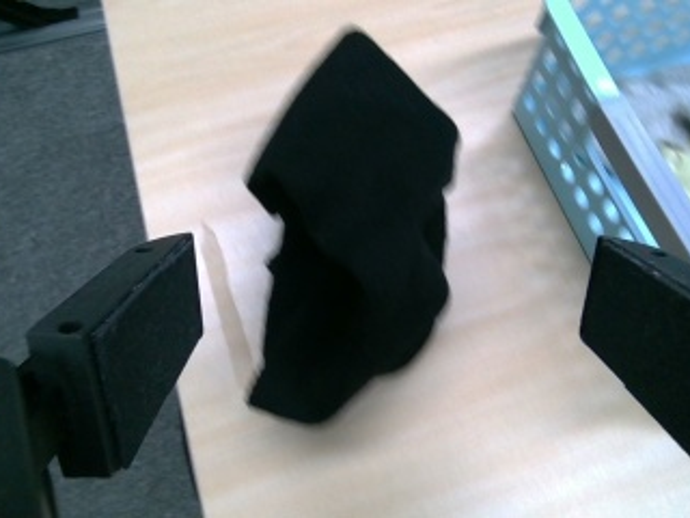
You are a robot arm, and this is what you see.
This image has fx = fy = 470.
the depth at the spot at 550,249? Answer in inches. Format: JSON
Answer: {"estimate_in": 9.7}
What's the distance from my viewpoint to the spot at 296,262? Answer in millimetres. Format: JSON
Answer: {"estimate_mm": 228}
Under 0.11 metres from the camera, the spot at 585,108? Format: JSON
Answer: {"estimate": false}
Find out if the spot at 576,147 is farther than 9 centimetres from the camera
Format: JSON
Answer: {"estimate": true}
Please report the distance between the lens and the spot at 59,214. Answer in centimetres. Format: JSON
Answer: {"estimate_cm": 97.0}
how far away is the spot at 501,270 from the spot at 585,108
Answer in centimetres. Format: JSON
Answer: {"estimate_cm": 8.6}
